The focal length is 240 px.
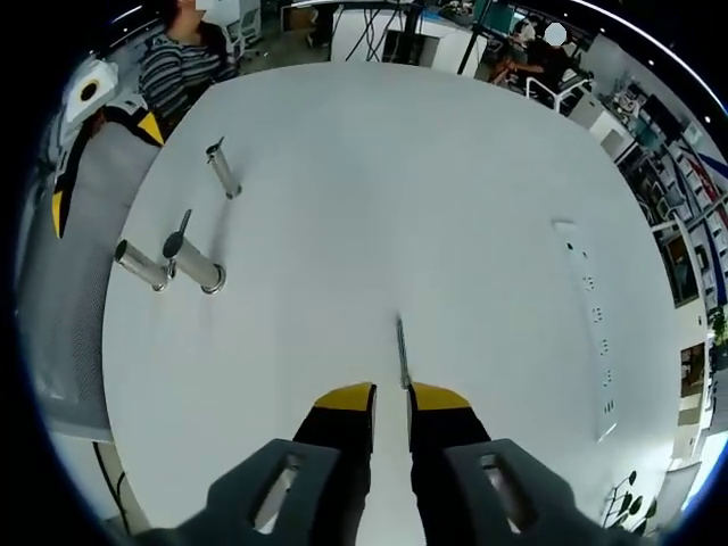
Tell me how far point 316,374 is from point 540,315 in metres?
0.205

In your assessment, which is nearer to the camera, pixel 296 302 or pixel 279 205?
pixel 296 302

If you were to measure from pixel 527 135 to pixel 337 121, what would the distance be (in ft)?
1.099

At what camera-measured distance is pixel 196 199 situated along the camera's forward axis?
0.640ft

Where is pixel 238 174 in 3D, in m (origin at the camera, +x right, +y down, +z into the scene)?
(-0.153, -0.112, 0.211)

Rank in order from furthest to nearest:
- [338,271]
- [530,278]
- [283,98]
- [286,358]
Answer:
[283,98], [530,278], [338,271], [286,358]

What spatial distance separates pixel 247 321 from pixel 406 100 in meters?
0.367

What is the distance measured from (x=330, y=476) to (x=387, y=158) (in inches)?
10.43

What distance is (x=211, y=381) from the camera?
13.9 centimetres

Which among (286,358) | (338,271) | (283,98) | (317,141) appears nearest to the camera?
(286,358)

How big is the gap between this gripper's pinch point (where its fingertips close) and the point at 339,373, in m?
0.045

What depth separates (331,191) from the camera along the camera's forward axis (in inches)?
8.38

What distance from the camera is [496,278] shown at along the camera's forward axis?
20.0 cm

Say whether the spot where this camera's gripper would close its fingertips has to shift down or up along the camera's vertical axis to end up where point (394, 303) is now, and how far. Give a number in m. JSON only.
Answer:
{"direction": "up", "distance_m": 0.043}

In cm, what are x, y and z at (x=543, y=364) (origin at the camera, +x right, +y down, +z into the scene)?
(15.2, 8.0, 17.5)

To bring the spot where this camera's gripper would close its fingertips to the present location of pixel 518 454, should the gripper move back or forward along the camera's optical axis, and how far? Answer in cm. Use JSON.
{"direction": "back", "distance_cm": 8.0}

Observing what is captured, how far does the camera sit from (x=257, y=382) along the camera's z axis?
5.75 inches

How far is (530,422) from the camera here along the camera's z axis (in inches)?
6.08

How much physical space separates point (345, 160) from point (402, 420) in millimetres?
244

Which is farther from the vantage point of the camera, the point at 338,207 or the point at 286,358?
the point at 338,207

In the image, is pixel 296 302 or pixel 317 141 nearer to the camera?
pixel 296 302

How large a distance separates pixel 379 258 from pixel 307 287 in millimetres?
61

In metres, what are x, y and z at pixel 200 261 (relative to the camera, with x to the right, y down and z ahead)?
(-0.131, -0.012, 0.141)

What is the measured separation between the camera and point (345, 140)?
0.244 meters

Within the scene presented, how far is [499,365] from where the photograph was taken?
6.76 inches

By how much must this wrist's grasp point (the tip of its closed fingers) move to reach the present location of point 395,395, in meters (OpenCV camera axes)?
(0.007, 0.021, 0.031)

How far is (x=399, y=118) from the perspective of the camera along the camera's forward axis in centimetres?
27.4
